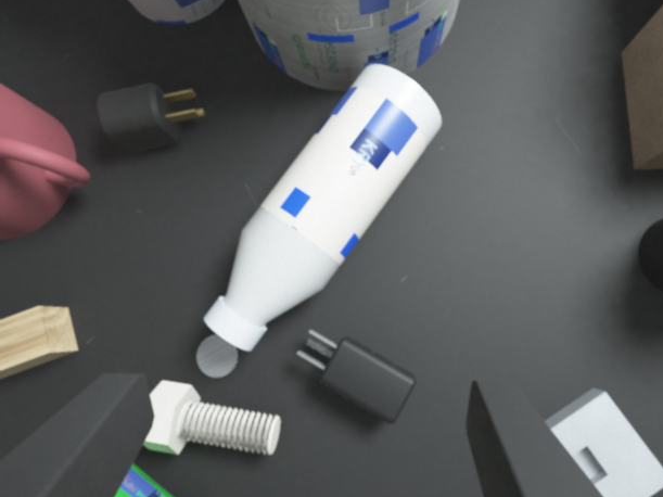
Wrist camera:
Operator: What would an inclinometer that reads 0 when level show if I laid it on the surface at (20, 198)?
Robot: about 90°
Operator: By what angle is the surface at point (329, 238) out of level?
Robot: about 42°
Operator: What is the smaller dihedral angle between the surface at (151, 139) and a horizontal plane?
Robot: about 90°
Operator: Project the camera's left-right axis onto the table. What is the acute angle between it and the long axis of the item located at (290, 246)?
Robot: about 54°
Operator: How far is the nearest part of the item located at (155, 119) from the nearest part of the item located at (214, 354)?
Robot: about 0.120 m
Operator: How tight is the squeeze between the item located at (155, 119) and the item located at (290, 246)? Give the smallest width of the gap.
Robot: about 0.068 m
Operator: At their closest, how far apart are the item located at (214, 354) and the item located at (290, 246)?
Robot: about 0.012 m
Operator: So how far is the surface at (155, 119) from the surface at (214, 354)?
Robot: about 0.136 m
